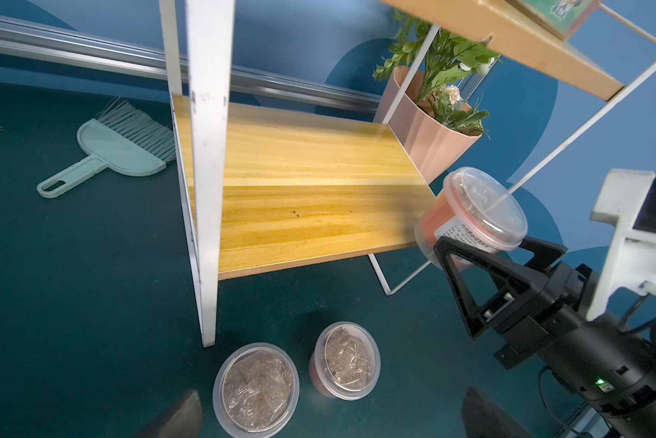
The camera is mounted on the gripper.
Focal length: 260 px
Q: Should you shift left or right to be lined up with the shelf board at (471, 11)?
A: That's right.
Q: Is the gripper going to be short of the shelf board at (471, 11) even after moving 5in in the direction it points? Yes or no?
A: No.
Q: Would you say the end effector should go up or down, in its camera view, to point directly at the shelf board at (471, 11)?
A: Go up to aim at the shelf board at (471, 11).
